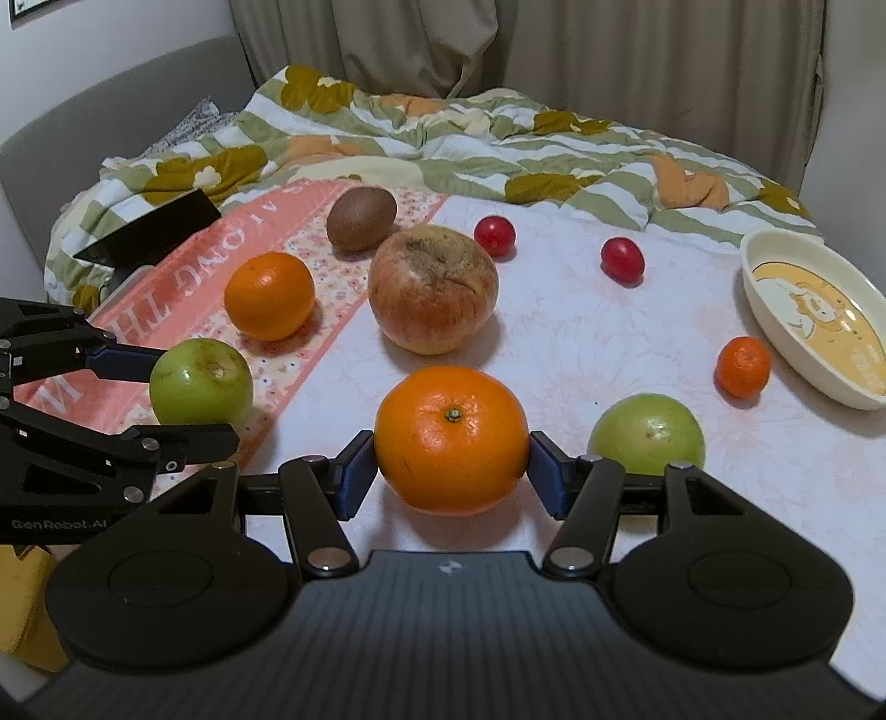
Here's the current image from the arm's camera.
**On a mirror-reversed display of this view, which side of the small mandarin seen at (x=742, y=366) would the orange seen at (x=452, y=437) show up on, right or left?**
right

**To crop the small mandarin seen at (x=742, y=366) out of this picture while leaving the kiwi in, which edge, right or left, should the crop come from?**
right

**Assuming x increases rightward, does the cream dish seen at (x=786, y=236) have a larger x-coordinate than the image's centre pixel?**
yes

